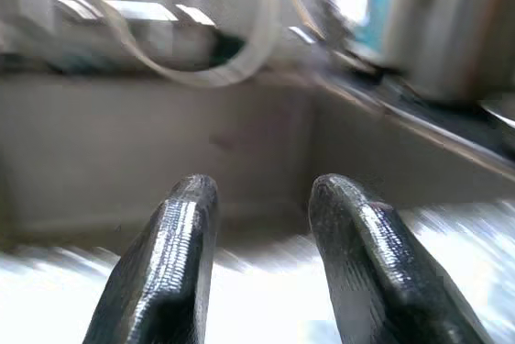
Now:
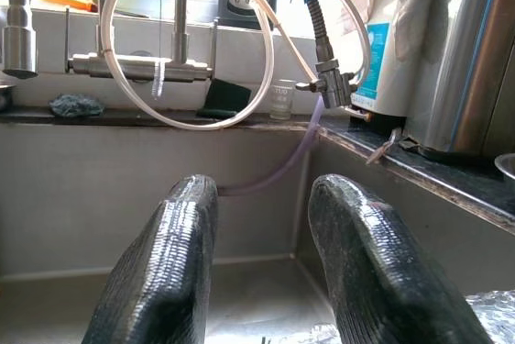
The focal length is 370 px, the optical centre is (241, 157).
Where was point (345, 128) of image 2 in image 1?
[345, 78]
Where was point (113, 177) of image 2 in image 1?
[120, 131]
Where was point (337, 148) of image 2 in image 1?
[338, 97]
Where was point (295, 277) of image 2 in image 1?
[297, 222]
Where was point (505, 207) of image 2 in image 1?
[498, 151]
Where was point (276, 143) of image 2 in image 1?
[278, 94]
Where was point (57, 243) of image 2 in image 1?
[70, 196]
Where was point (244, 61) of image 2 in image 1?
[245, 11]
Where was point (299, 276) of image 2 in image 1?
[300, 221]
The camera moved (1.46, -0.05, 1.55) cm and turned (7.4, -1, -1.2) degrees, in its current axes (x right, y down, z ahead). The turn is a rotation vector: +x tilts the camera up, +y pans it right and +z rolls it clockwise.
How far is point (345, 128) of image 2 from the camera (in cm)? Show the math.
Same point in image 1: (345, 78)
Lens distortion: small
Without the rotation = (345, 78) rotated by (-7.4, 1, 1.2) degrees = (351, 129)
Parallax in x = 351 - 345 = 6 px, too small to triangulate
Depth by eye ≈ 53.5 cm
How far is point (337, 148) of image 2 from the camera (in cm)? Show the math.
Same point in image 1: (338, 97)
Lens distortion: small
Without the rotation = (338, 97) rotated by (-7.4, 1, 1.2) degrees = (344, 147)
Parallax in x = 344 - 337 = 7 px, too small to triangulate
Depth by eye ≈ 49.5 cm
